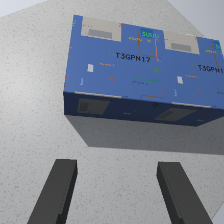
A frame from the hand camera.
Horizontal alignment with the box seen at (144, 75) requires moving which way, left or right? right
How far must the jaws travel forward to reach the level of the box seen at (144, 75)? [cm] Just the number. 11.5
